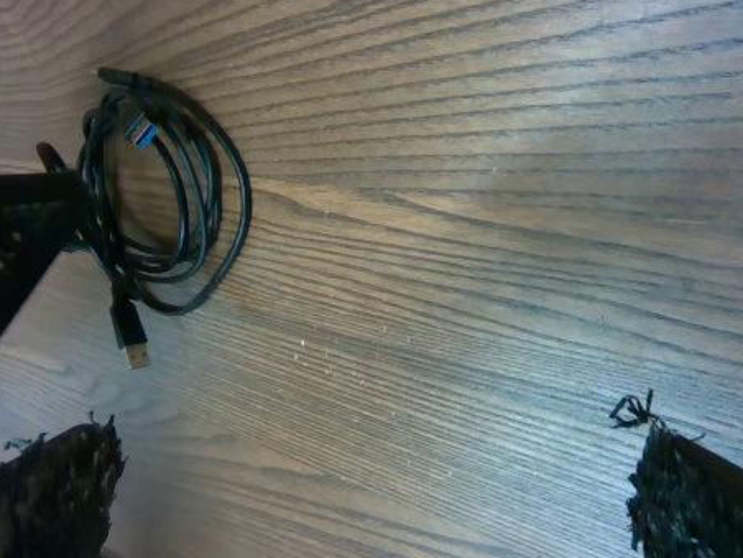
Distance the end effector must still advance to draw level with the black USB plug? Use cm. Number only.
18.2
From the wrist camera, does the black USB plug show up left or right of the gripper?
left
